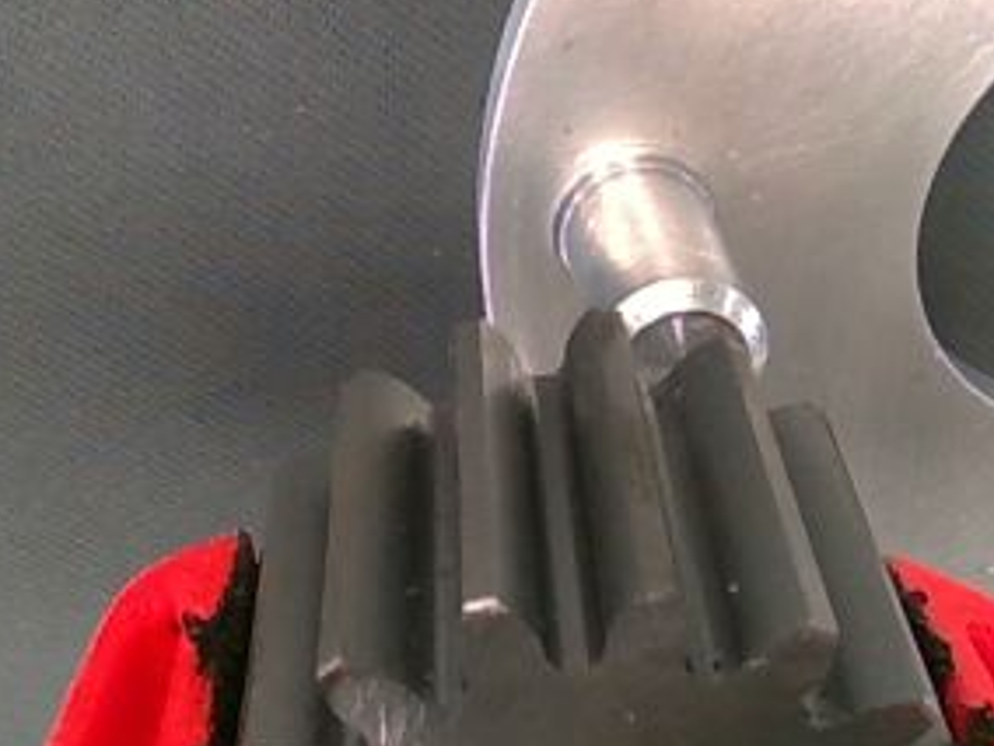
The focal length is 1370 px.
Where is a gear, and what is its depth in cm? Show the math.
Position in the image: (596, 737)
Opposite edges: (247, 718), (907, 636)
Span in the image = √((907 - 247)² + (718 - 636)²) = 665 px
Physical span ≈ 3.6 cm
Distance from the camera = focal length · physical span / span in the image = 1370 · 3.6 / 665 = 7.4 cm
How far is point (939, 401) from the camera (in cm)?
14.6
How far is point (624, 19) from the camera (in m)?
0.13
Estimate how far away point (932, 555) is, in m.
0.16
